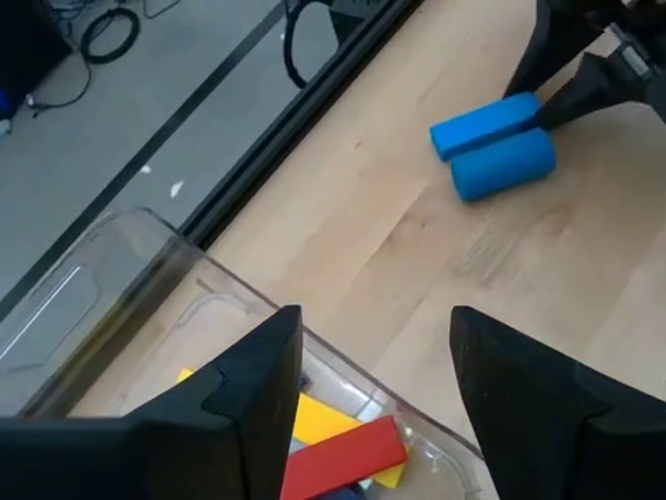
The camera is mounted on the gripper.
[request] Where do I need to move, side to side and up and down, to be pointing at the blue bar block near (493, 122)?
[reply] Translate 10.2 cm right and 3.4 cm up.
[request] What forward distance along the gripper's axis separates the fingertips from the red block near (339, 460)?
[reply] About 8.9 cm along the axis.
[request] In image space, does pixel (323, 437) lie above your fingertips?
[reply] No.
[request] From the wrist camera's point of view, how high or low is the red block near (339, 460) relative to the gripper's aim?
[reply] 12.8 cm down relative to the gripper axis.
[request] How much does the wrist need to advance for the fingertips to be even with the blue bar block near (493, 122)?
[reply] 23.2 cm.
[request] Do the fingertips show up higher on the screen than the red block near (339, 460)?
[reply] Yes.
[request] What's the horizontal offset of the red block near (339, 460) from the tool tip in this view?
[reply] Around 0.7 cm left.
